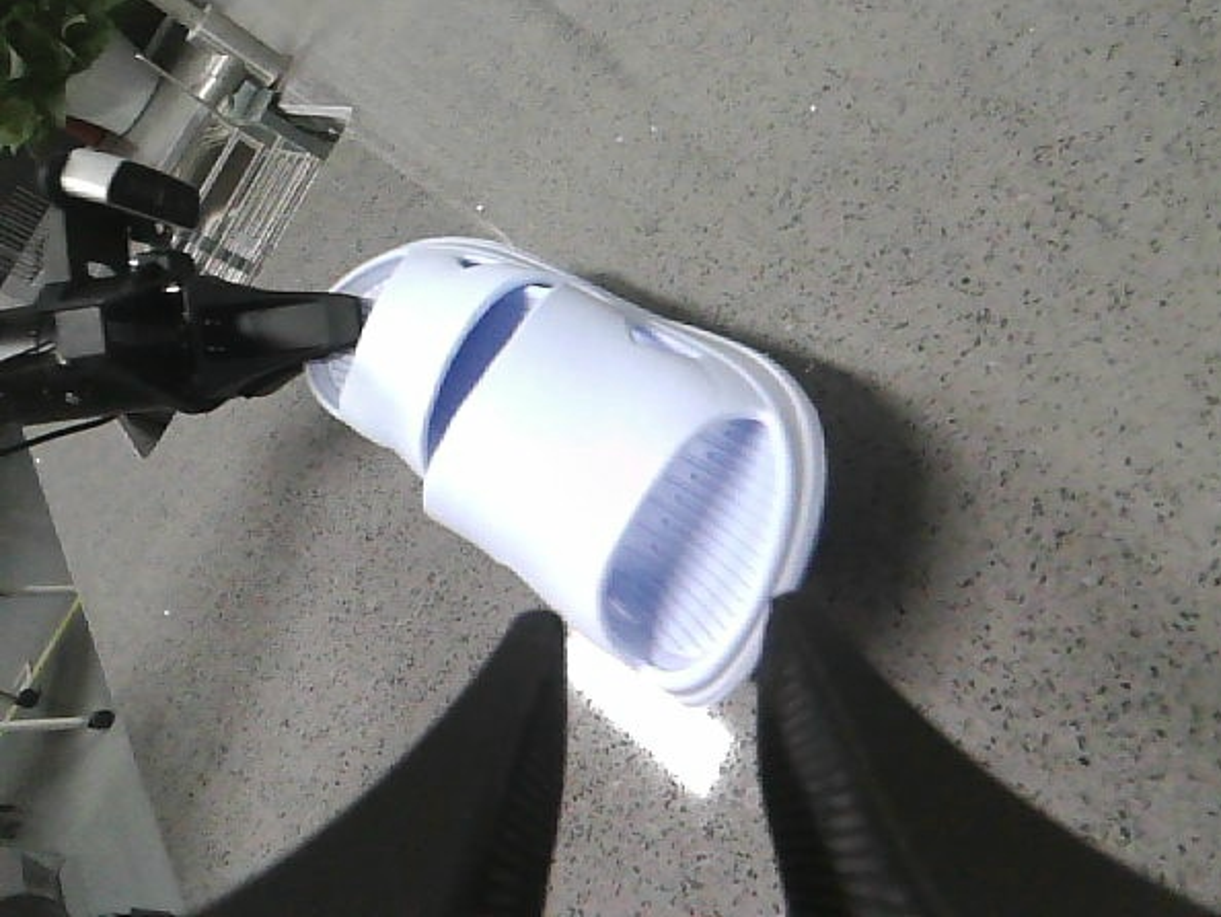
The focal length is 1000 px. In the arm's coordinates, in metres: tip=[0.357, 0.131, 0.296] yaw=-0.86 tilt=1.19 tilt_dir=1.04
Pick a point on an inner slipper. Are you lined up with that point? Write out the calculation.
Inner slipper: at (701, 527)
Spot straight below the gripper: below the picture
Offset right in the picture ≈ -0.076 m
Offset up in the picture ≈ 0.111 m
Picture right, in the arm's axes = (cos(yaw), sin(yaw)) = (cos(-0.86), sin(-0.86)) = (0.652, -0.758)
Picture up, in the arm's axes = (-sin(yaw), cos(yaw)) = (0.758, 0.652)
Move = offset right · picture right + offset up · picture up = -0.076 · (0.652, -0.758) + 0.111 · (0.758, 0.652) = (0.035, 0.130) m
Goal = tip + move = (0.357, 0.131) + (0.035, 0.130) = (0.392, 0.261) m
Distance to move = √(0.035² + 0.130²) = 0.135 m
Lined up (within 0.02 m)? 0.135 ≥ 0.02, so no
